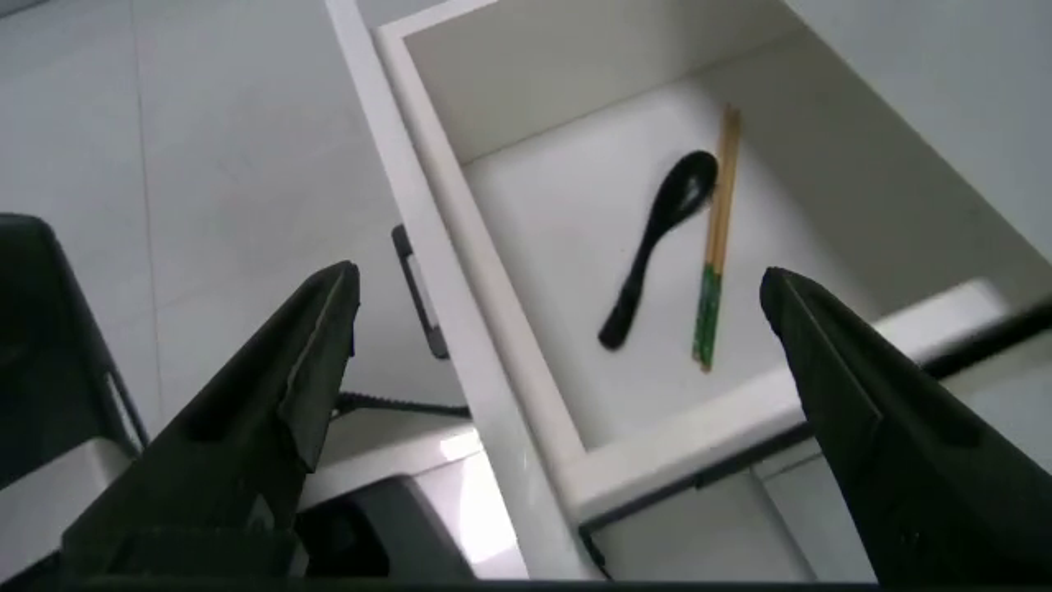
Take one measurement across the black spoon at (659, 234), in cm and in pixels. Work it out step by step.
Real size ≈ 16.8 cm
Edge pixels: (598, 337), (708, 153)
Size in pixels = sqrt((708 - 598)^2 + (337 - 153)^2) = 214 px
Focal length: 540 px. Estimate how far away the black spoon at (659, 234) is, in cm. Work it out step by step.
Depth = focal length * real size / size in pixels = 540 * 16.8 / 214 = 42.4 cm
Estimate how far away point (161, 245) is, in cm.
101.2
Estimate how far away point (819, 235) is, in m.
0.413
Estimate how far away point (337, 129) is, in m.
1.056
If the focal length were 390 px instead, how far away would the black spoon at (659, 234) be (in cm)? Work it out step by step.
Depth = focal length * real size / size in pixels = 390 * 16.8 / 214 = 30.6 cm
